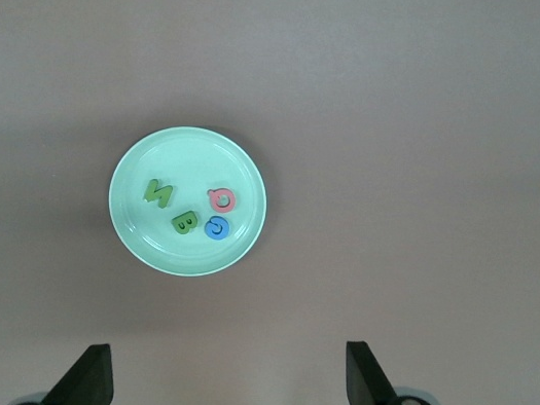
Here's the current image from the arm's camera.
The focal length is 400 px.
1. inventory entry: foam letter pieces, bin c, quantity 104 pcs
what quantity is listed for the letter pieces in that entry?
104 pcs
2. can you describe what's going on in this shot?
a round mint green plate sits on a plain greyish surface with four small letter-shaped pieces on it, two green, one pink and one blue. the dark tips of a gripper poke in at the bottom edge. the rest of the surface is empty.
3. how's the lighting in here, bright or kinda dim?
soft and a bit dim
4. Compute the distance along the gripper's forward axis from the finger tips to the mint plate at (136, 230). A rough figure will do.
roughly 36 cm
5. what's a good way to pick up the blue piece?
pinch it gently by its outer edges, taking care not to bump the pieces next to it.
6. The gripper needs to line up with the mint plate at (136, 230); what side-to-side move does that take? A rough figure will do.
left 14 cm
